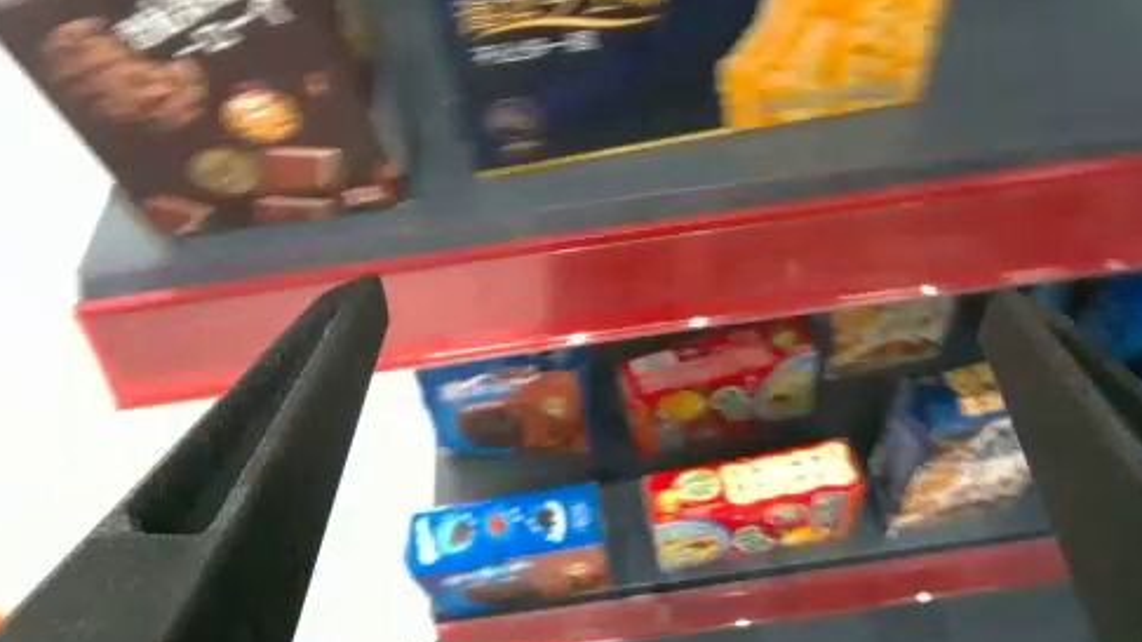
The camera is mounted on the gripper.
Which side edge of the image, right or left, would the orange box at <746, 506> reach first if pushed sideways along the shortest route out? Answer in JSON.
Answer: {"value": "right"}
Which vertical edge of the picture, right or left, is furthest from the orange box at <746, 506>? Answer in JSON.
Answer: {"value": "left"}
